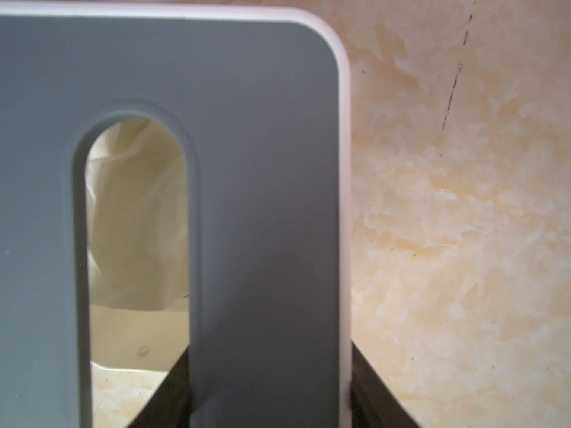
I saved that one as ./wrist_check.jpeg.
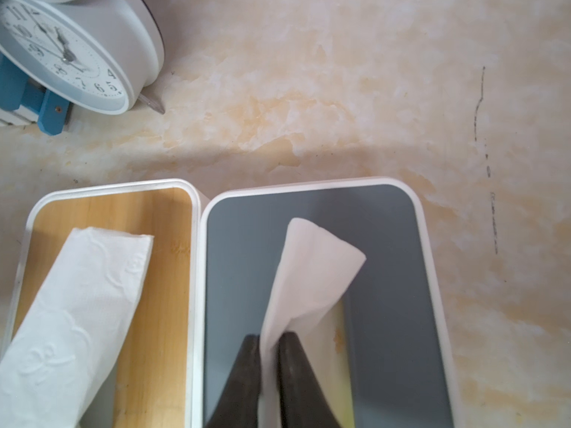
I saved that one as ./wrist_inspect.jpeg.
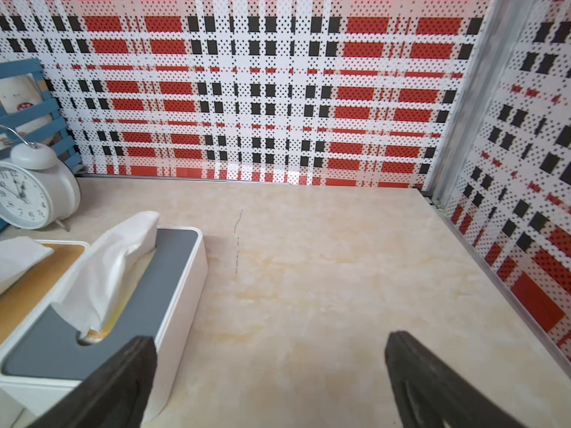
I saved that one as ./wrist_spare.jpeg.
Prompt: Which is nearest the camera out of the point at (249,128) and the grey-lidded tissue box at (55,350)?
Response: The grey-lidded tissue box at (55,350), it seems.

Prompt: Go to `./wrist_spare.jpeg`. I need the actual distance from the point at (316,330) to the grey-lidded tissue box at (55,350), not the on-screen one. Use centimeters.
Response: They're about 24.1 centimeters apart.

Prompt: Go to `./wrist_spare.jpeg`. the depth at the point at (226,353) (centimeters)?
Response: That's 25.8 centimeters.

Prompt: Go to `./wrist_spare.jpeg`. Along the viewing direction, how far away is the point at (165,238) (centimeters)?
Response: It's roughly 30.2 centimeters from the lens.

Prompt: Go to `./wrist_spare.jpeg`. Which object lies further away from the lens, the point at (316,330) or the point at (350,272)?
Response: I'd go with the point at (350,272).

